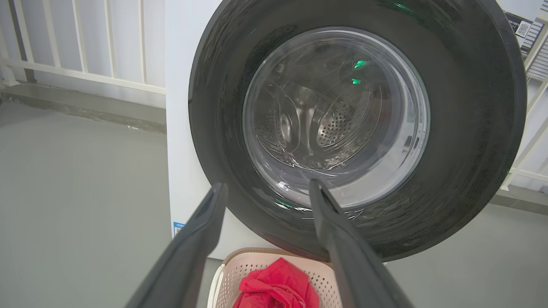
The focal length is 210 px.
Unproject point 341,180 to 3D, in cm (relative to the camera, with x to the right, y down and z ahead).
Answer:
(14.5, 5.6, 44.3)

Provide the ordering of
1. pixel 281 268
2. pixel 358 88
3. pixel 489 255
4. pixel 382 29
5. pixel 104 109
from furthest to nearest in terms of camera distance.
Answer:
1. pixel 104 109
2. pixel 489 255
3. pixel 281 268
4. pixel 358 88
5. pixel 382 29

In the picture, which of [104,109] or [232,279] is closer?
[232,279]

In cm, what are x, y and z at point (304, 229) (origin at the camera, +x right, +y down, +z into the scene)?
(5.9, 14.8, 40.5)

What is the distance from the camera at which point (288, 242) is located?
39.5 cm

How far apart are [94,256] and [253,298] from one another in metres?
0.423

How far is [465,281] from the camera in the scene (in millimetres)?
650

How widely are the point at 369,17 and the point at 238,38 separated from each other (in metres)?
0.181

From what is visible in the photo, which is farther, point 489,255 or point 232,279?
point 489,255

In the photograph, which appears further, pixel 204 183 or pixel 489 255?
pixel 489 255

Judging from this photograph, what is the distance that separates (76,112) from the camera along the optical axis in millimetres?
1121

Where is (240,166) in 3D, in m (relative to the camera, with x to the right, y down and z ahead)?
(-0.062, 0.024, 0.395)

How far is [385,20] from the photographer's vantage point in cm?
26.7

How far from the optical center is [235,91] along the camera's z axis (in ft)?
1.138

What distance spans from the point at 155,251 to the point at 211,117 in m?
0.434

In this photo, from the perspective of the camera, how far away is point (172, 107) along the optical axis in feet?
1.216

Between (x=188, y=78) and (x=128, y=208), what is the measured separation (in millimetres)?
547

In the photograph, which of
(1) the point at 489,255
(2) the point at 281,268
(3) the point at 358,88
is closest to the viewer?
(3) the point at 358,88

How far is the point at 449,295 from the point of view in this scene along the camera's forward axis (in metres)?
0.596

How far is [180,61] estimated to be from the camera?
0.334 metres

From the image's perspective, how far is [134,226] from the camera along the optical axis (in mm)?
608

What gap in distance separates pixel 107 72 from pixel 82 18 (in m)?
0.265

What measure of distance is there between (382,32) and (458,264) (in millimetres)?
871
